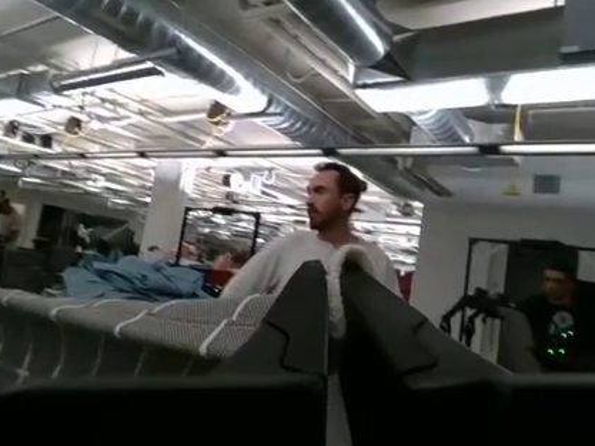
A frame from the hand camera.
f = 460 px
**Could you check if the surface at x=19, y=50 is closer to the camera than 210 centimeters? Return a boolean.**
False

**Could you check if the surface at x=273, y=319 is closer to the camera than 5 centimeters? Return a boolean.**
False

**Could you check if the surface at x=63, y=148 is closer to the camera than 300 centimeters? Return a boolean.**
False

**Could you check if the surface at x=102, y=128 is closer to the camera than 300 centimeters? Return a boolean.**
False

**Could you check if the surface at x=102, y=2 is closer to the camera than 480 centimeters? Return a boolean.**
True

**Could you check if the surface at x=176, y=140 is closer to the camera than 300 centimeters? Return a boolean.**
False

